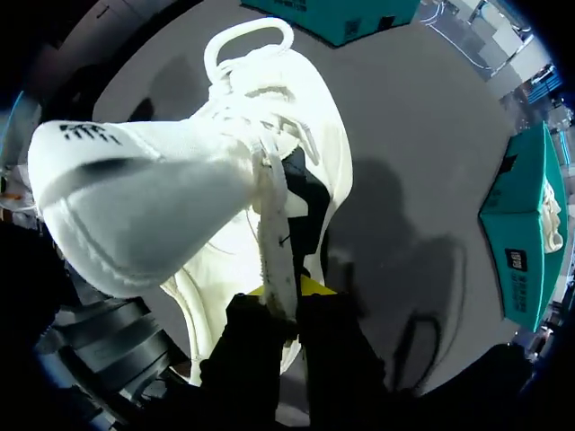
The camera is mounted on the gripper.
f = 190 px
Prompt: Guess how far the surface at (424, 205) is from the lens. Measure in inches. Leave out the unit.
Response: 9.0

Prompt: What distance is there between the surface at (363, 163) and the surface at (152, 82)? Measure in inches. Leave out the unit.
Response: 20.4

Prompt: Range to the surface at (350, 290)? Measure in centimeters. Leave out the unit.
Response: 23.6

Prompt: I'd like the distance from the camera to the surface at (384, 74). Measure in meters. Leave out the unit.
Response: 0.242

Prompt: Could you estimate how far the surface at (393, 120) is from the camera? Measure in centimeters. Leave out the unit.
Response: 23.8

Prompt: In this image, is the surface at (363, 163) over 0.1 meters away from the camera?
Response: Yes

